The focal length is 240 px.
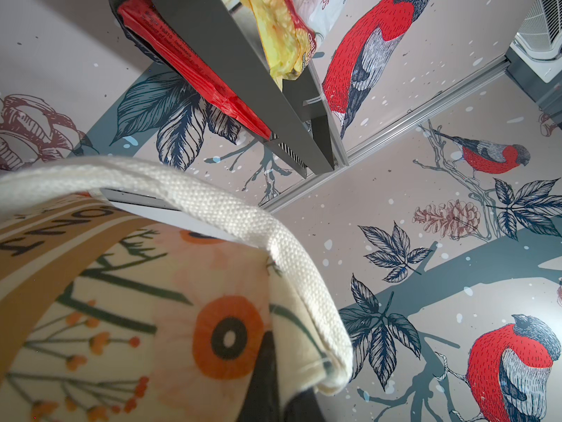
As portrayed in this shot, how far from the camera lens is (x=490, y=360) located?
0.674 metres

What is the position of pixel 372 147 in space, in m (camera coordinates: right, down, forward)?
(0.324, -0.211, 0.840)

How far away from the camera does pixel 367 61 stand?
1.660 feet

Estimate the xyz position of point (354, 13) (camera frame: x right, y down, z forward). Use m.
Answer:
(0.124, -0.312, 0.395)

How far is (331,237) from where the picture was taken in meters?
0.876

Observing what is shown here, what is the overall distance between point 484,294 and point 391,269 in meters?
0.244

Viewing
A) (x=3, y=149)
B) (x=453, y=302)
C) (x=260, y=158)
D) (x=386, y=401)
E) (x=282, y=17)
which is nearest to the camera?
(x=282, y=17)

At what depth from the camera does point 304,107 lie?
1.515 feet

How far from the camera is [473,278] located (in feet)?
2.300

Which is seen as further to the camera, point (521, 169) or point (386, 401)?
point (386, 401)

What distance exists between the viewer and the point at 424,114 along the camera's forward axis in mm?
783

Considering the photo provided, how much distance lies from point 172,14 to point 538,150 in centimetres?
95.0

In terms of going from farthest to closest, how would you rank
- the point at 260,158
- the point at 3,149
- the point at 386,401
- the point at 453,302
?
1. the point at 386,401
2. the point at 453,302
3. the point at 260,158
4. the point at 3,149

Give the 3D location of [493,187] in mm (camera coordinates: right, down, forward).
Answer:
(623, -64, 702)

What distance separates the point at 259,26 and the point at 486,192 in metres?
0.823

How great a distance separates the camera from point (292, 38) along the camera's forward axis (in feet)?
0.693

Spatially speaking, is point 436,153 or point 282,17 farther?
point 436,153

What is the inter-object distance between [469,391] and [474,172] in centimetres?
59.2

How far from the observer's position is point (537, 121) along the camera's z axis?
0.676m

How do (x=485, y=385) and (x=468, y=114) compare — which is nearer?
(x=485, y=385)

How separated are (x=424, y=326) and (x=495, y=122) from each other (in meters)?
0.616

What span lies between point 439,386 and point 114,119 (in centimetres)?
102.1

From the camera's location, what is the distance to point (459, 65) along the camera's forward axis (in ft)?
2.193
